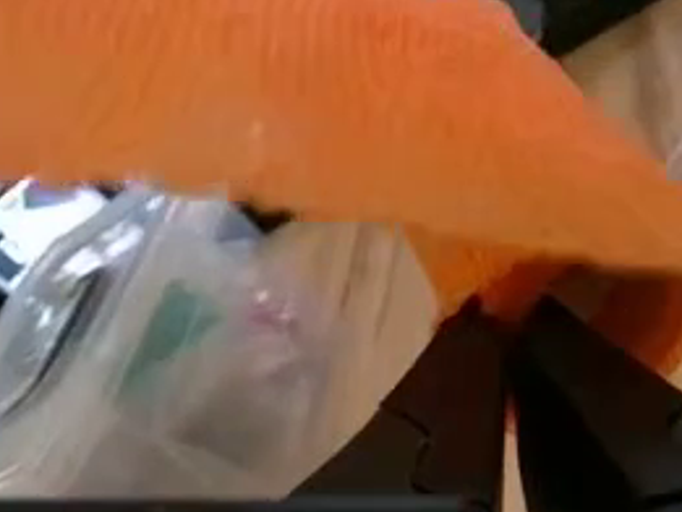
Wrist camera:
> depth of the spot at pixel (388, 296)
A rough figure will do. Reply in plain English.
Its depth is about 58 centimeters.
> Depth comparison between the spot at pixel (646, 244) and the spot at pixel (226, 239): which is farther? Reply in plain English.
The spot at pixel (226, 239) sits farther back.
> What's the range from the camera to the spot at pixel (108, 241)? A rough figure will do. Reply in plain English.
It's 54 centimeters away.
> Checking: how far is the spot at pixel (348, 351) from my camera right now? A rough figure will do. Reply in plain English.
57 centimeters, roughly.
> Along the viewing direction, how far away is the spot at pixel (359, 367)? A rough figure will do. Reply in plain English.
Somewhere near 55 centimeters.
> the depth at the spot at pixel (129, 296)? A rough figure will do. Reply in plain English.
Roughly 45 centimeters.
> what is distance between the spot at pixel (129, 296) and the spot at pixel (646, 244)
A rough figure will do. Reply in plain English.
My estimate is 38 centimeters.
